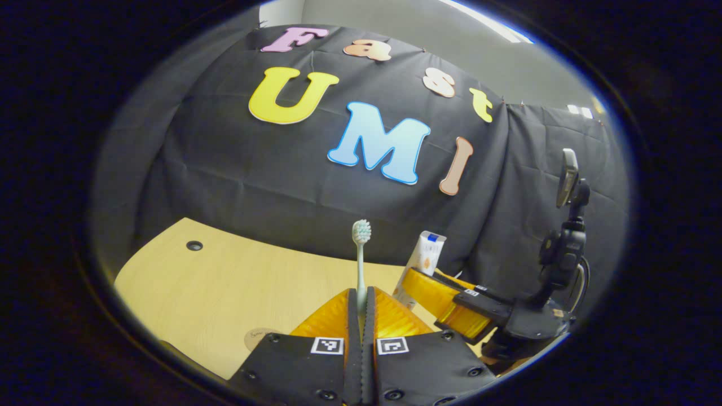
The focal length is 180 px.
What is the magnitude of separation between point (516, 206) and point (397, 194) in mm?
762

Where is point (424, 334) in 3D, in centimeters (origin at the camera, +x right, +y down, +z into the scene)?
(3.0, 6.8, 6.1)

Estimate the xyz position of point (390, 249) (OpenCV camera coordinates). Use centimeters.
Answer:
(14.8, 23.5, 85.6)

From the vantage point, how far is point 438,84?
74.8 centimetres

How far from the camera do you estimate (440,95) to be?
0.759m

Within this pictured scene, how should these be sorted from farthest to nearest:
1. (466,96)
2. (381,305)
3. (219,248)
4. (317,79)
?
(466,96), (317,79), (219,248), (381,305)

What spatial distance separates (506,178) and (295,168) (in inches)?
48.19

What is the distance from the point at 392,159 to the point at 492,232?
2.599 feet

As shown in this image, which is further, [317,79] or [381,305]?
[317,79]

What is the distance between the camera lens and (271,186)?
2.218ft

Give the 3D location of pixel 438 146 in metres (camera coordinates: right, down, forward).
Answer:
(0.394, -0.347, 0.806)

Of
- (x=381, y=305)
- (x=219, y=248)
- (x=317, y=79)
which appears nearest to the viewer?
(x=381, y=305)

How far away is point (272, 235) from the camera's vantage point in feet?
2.373

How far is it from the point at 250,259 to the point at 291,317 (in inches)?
11.53

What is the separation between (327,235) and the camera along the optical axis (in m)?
0.781

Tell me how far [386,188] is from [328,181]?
0.256m

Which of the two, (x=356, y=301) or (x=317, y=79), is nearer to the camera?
(x=356, y=301)

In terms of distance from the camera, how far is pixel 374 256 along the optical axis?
84.6 cm

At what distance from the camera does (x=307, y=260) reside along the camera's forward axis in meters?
0.665

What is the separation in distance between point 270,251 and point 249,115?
26.18 inches

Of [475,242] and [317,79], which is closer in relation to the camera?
[317,79]

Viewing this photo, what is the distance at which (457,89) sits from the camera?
768 mm

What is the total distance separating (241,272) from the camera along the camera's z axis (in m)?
0.435
